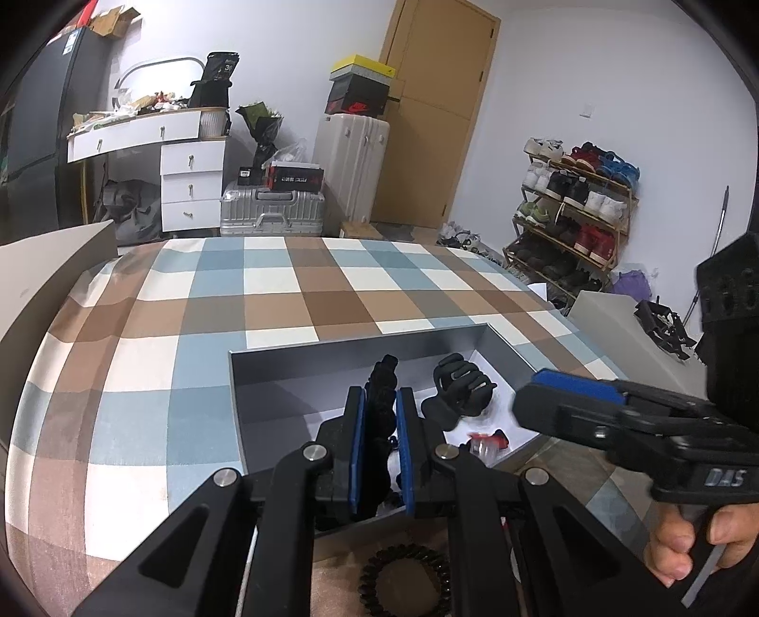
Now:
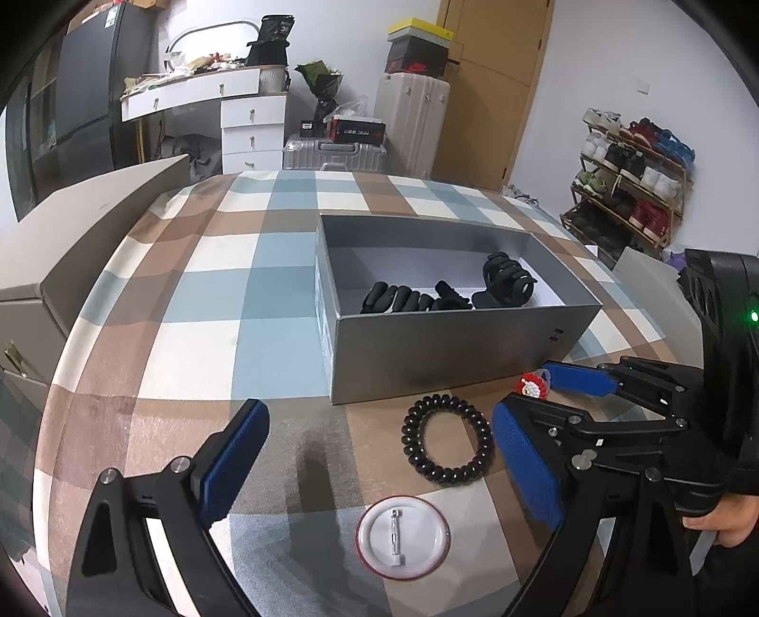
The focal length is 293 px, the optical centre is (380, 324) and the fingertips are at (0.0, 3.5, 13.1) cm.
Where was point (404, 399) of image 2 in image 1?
[359, 551]
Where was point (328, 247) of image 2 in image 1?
[237, 393]
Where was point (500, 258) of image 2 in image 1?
[453, 364]
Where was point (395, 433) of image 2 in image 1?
[352, 594]
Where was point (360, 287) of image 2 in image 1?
[290, 414]
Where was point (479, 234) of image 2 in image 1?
[425, 335]
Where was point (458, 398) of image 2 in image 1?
[417, 545]
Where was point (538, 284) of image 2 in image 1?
[498, 387]
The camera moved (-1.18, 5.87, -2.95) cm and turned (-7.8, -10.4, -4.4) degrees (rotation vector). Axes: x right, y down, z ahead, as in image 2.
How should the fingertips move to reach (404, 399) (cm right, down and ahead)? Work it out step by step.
In image 1: (359, 551)
Lens distortion: too large to triangulate
Estimated depth ≈ 16.3 cm
Right of the camera = (x - centre x) * depth / focal length = (404 - 380) * 16.3 / 293 = 1.3 cm
Down from the camera = (y - centre y) * depth / focal length = (399 - 324) * 16.3 / 293 = 4.2 cm
Offset = (right, down, depth) - fingertips = (1.3, 4.2, 16.3) - (0.0, 3.5, 13.1) = (1.3, 0.7, 3.2) cm
Is that point where the fingertips would close? no
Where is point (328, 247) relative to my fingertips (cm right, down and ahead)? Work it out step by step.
In image 1: (237, 393)
Lens distortion: large, but it mostly cancels out here
With the camera's turn undone = (237, 393) rotated by (7.8, 10.4, 4.4) degrees = (297, 341)
Shift in y = 341 - 247 = 94 px
Pixels from centre = 341 - 324 = 17 px
Depth = (focal length * move down - pixels from centre * move ahead) / shift = (293 * 5.87 - 17 * (-2.95)) / 94 = (1719.91 - (-50.15)) / 94 = 1770.06 / 94 = 18.8 cm
Right of the camera ≈ -3.4 cm
Down from the camera ≈ -5.1 cm
Offset = (right, down, depth) - fingertips = (-3.4, -5.1, 18.8) - (0.0, 3.5, 13.1) = (-3.4, -8.6, 5.7) cm
Is that point where the fingertips would close? no
